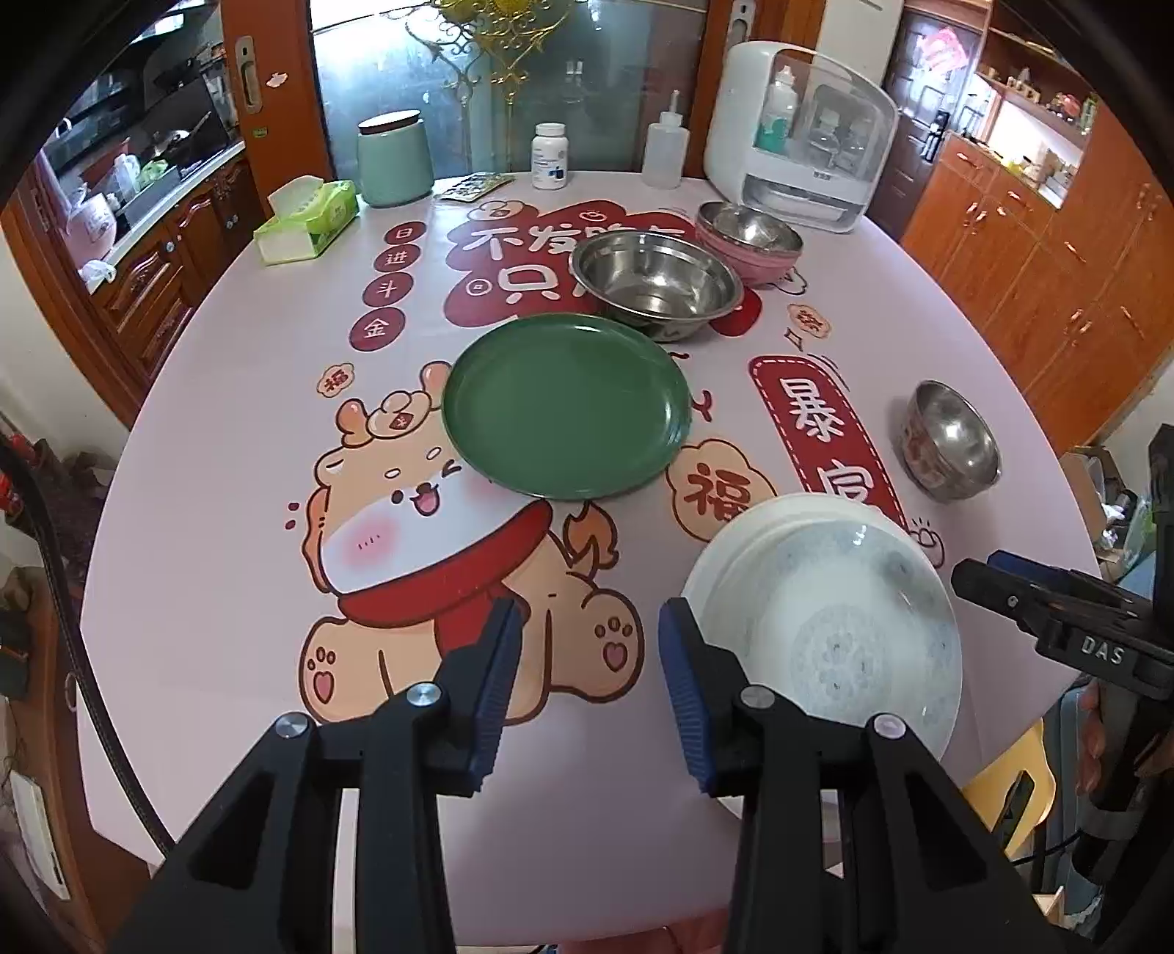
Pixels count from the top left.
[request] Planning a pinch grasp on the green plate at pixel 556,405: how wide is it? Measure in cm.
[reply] approx. 17.6 cm
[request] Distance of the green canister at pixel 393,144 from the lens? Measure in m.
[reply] approx. 0.429 m
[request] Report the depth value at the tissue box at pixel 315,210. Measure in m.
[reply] approx. 0.413 m
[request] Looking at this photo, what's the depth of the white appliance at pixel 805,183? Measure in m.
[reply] approx. 0.476 m
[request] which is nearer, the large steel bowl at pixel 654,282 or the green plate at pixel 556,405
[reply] the green plate
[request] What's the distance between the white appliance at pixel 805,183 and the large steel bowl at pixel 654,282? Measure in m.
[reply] approx. 0.355 m
